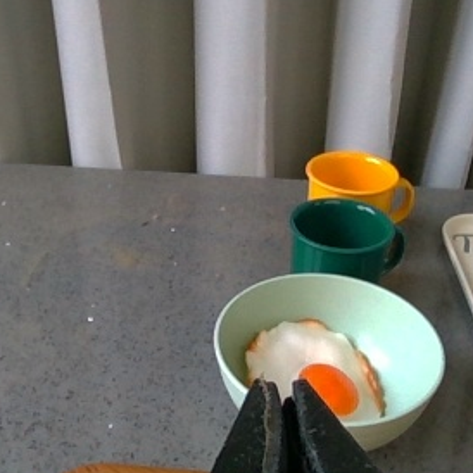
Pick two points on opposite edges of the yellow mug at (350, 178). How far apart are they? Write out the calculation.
Physical span: about 9.5 cm
Endpoints: (306, 167), (413, 195)
Span in the image = sqrt((413 - 306)^2 + (195 - 167)^2) = 111 px
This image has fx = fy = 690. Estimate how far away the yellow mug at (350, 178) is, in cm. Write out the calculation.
Depth = focal length * physical span / span in the image = 690 * 9.5 / 111 = 59.1 cm
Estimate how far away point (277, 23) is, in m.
0.616
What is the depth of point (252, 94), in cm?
64.3
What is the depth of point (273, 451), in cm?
8.1
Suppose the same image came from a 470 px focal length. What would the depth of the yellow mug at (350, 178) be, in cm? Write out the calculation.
Depth = focal length * physical span / span in the image = 470 * 9.5 / 111 = 40.2 cm
